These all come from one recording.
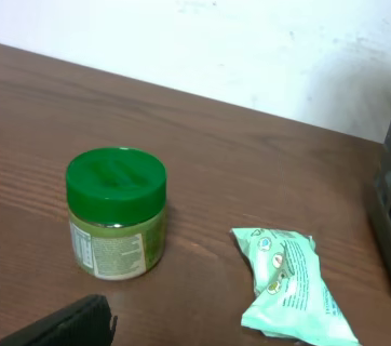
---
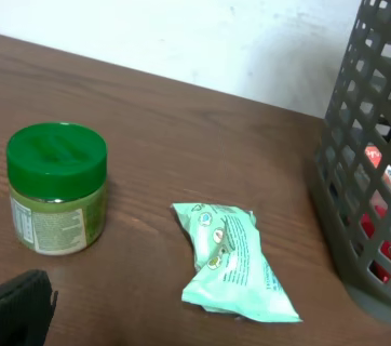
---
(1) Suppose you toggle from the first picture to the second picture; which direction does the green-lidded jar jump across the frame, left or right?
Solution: left
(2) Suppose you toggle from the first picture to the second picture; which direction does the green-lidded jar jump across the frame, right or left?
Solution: left
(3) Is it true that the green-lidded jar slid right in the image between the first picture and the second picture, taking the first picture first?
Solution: no
